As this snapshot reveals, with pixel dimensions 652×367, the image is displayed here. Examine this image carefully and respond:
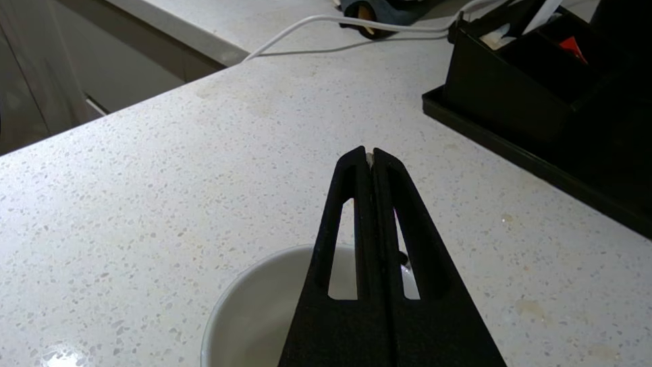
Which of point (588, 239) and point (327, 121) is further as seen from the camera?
point (327, 121)

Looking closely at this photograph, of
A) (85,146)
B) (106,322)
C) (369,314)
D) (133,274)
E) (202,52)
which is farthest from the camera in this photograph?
(202,52)

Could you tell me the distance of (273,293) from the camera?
0.606 feet

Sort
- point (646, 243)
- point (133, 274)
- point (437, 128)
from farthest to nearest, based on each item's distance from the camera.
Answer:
point (437, 128) → point (646, 243) → point (133, 274)

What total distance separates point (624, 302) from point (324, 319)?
29.5cm

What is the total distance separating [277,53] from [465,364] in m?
0.514

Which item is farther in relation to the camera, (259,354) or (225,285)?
(225,285)

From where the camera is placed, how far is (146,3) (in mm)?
671

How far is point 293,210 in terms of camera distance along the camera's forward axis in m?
0.341

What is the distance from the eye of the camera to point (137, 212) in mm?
333

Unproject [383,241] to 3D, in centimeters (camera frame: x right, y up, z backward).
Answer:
(1.3, -1.3, -9.5)

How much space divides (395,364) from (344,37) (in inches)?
22.06

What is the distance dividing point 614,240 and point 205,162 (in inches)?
13.11

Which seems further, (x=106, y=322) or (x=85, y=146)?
(x=85, y=146)

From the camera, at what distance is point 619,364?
0.836 feet

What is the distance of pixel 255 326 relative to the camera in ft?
0.591

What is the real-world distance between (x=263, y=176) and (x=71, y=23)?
890 millimetres

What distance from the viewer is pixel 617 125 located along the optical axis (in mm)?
435

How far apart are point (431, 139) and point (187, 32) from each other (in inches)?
15.78

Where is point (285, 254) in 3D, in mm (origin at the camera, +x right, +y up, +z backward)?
(-17, -30, -185)

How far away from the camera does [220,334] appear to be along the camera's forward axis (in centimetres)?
16.1

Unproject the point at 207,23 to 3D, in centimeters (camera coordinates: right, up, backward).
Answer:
(-16.3, 22.0, -60.9)

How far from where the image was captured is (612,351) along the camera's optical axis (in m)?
0.261
